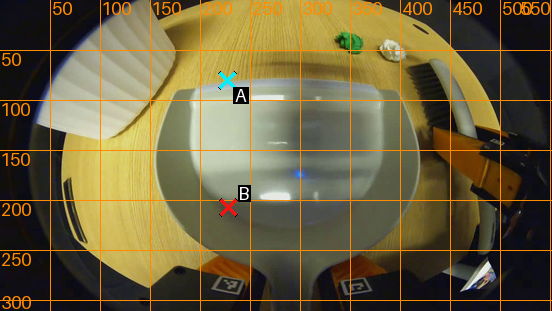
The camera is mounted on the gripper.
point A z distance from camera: 202 mm.
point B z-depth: 136 mm.
